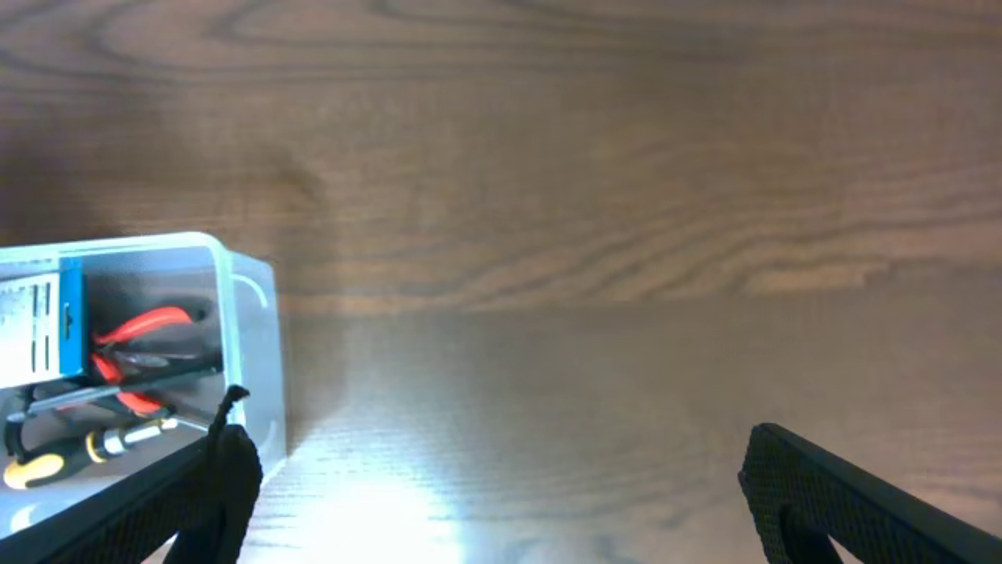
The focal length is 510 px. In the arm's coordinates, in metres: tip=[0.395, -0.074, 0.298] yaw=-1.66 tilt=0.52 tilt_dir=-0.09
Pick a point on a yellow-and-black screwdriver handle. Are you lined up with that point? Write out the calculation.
Yellow-and-black screwdriver handle: pixel (54, 461)
Spot straight below the gripper: (497, 360)
Error right in the picture: about -0.321 m
Error up in the picture: about -0.073 m
Picture right, in the arm's axes = (cos(yaw), sin(yaw)) = (cos(-1.66), sin(-1.66)) = (-0.089, -0.996)
Picture up, in the arm's axes = (-sin(yaw), cos(yaw)) = (0.996, -0.089)
Move = error right * picture right + error up * picture up = -0.321 * (-0.089, -0.996) + (-0.073) * (0.996, -0.089) = (-0.044, 0.326) m
Goal = tip + move = (0.395, -0.074) + (-0.044, 0.326) = (0.351, 0.252) m
Distance to move = sqrt((-0.044)^2 + 0.326^2) = 0.329 m
Lined up (within 0.02 m)? 0.329 >= 0.02, so no
